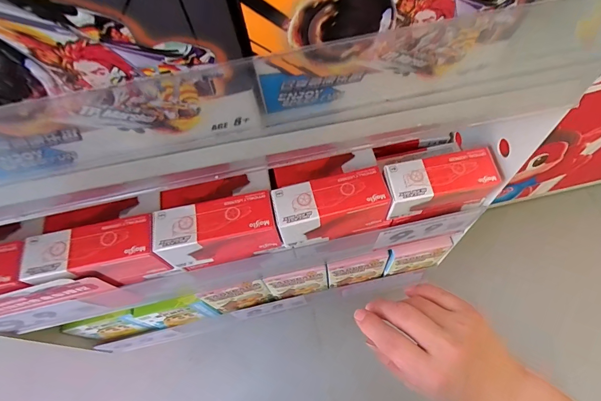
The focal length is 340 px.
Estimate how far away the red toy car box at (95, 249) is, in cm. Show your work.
Edges: (19, 272), (151, 246)
True size ≈ 10.0 cm
Size in pixels = √((151 - 19)² + (272 - 246)²) = 135 px
Distance from the camera = focal length × true size / size in pixels = 340 × 10.0 / 135 = 25.2 cm
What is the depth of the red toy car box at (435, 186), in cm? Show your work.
Edges: (390, 194), (499, 171)
True size ≈ 9.2 cm
Size in pixels = √((499 - 390)² + (194 - 171)²) = 111 px
Distance from the camera = focal length × true size / size in pixels = 340 × 9.2 / 111 = 28.2 cm
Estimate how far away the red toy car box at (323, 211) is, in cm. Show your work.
Edges: (276, 222), (390, 195)
True size ≈ 9.5 cm
Size in pixels = √((390 - 276)² + (222 - 195)²) = 117 px
Distance from the camera = focal length × true size / size in pixels = 340 × 9.5 / 117 = 27.6 cm
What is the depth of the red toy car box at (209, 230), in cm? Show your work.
Edges: (152, 245), (274, 221)
True size ≈ 9.7 cm
Size in pixels = √((274 - 152)² + (245 - 221)²) = 124 px
Distance from the camera = focal length × true size / size in pixels = 340 × 9.7 / 124 = 26.6 cm
